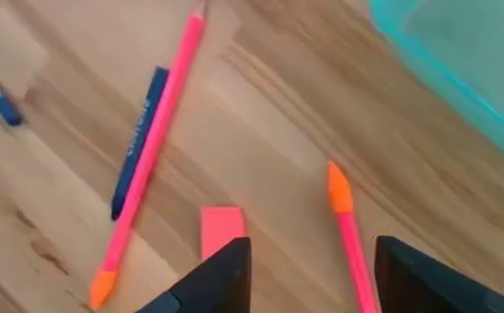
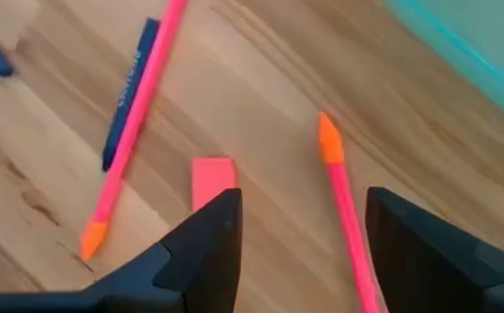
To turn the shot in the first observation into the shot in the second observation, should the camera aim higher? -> no
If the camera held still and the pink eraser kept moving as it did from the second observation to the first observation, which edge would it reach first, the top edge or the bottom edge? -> the bottom edge
